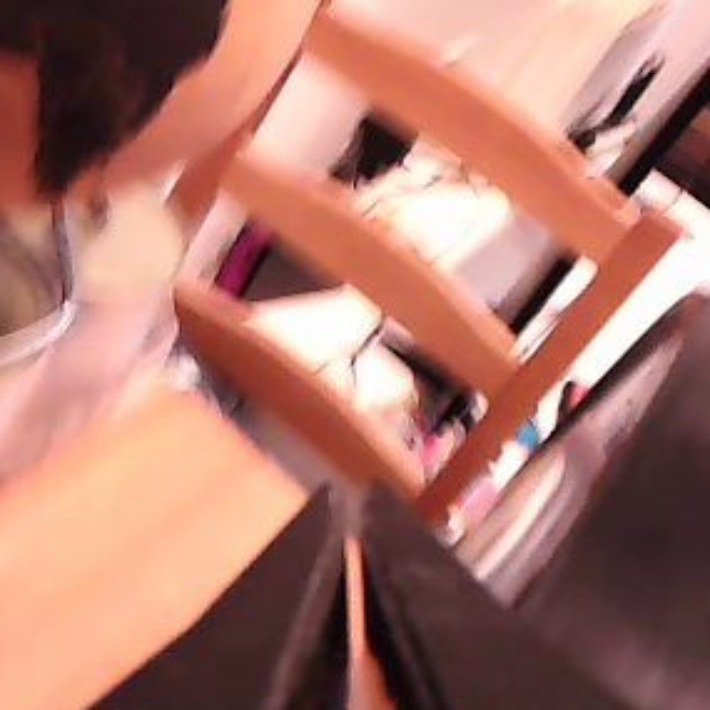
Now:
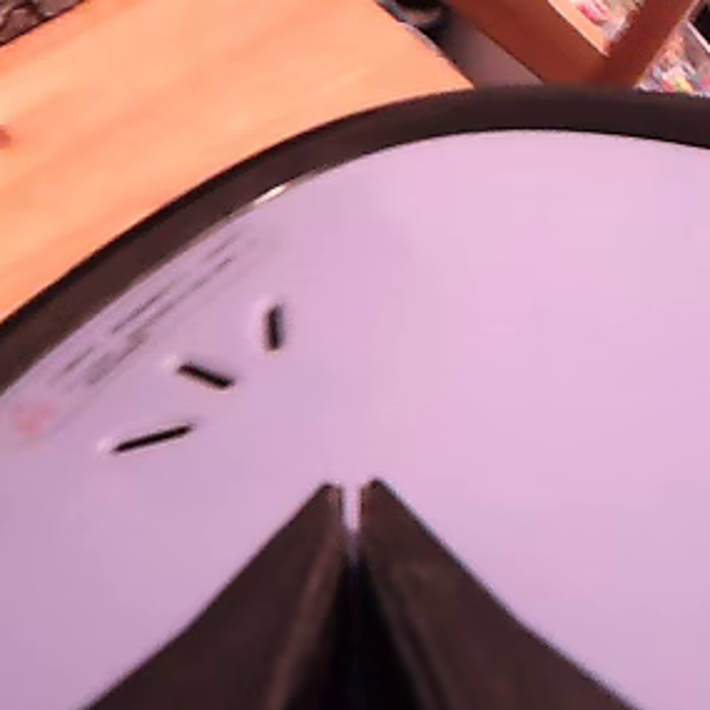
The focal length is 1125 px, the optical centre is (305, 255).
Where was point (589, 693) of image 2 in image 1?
on the gripper
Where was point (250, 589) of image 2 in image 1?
on the gripper
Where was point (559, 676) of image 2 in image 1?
on the gripper
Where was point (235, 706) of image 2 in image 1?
on the gripper
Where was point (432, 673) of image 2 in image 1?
on the gripper
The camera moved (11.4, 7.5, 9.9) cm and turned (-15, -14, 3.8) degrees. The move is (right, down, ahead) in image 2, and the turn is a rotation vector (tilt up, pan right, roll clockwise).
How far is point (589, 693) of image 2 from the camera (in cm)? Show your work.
In image 1: it moves with the camera, so can't triangulate
Estimated depth ≈ 8.4 cm
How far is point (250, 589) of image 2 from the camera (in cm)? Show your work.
In image 1: it moves with the camera, so can't triangulate
Estimated depth ≈ 10.3 cm
